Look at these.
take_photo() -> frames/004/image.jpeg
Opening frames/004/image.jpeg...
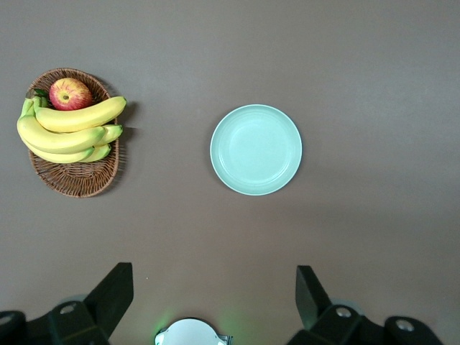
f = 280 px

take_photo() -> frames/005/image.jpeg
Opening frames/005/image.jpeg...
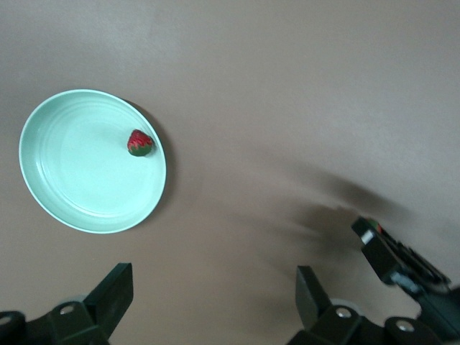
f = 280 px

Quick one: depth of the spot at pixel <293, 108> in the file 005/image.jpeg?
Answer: 37.4 cm from the camera.
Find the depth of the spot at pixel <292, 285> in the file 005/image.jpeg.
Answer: Somewhere near 44.2 cm.
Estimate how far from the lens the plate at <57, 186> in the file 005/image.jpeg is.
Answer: 40.0 cm from the camera.
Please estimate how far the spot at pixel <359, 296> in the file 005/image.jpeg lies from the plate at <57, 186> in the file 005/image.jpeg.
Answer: Looks like 49.2 cm.
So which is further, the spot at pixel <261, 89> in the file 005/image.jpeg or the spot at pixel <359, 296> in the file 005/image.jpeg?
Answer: The spot at pixel <359, 296> in the file 005/image.jpeg is further away.
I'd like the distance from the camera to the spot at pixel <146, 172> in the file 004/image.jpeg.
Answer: Estimated at 65.0 cm.
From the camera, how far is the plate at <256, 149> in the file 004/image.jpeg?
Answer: About 62.6 cm.
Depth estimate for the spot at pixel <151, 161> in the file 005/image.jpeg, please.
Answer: Maybe 38.7 cm.
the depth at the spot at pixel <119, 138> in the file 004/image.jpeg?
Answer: Maybe 63.6 cm.
